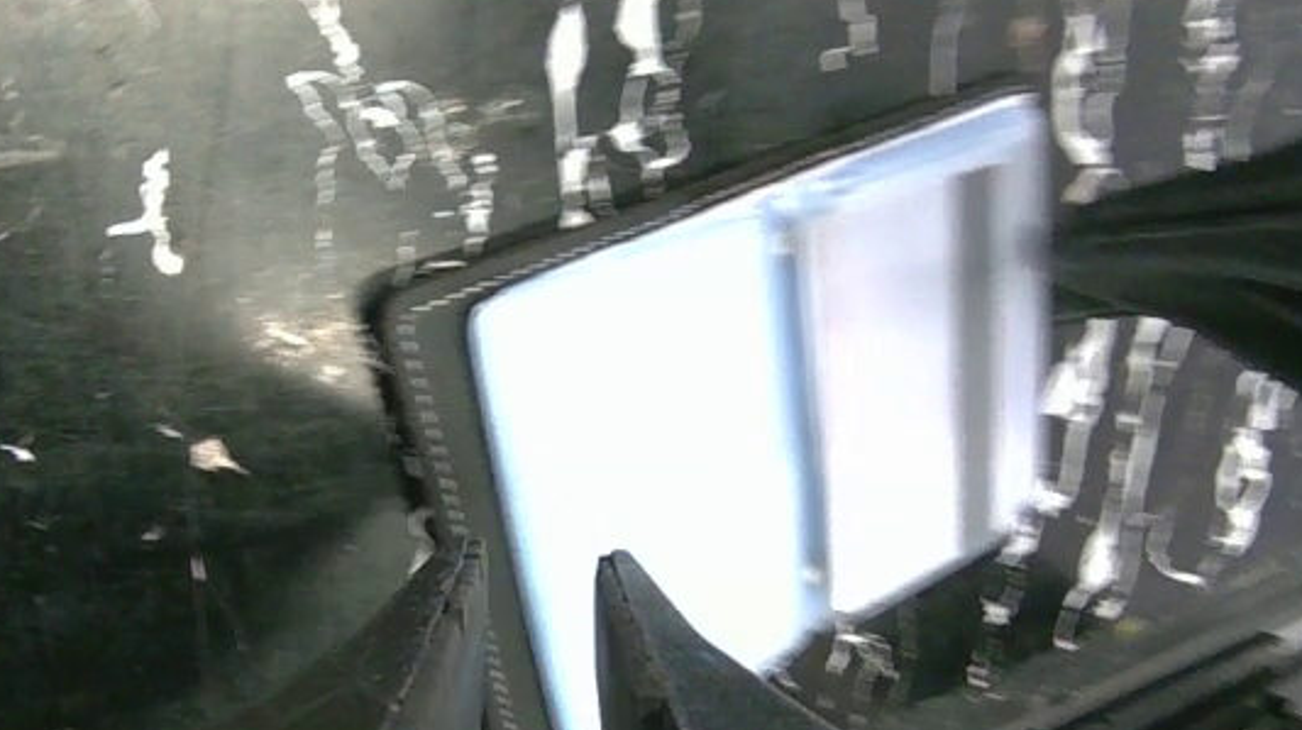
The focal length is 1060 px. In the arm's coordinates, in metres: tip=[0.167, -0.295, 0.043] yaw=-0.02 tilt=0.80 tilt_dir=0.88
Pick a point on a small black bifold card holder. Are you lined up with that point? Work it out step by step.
Small black bifold card holder: pixel (416, 311)
Going straight down, the gripper lands at: (447, 513)
Error right in the image: about -0.005 m
Error up in the image: about 0.033 m
Image right, in the arm's axes = (cos(yaw), sin(yaw)) = (cos(-0.02), sin(-0.02)) = (1.000, -0.020)
Image up, in the arm's axes = (-sin(yaw), cos(yaw)) = (0.020, 1.000)
Move = error right * image right + error up * image up = -0.005 * (1.000, -0.020) + 0.033 * (0.020, 1.000) = (-0.004, 0.033) m
New position = tip + move = (0.167, -0.295) + (-0.004, 0.033) = (0.163, -0.262) m
Length of the move = sqrt((-0.004)^2 + 0.033^2) = 0.033 m
Lined up (within 0.02 m)? 0.033 >= 0.02, so no
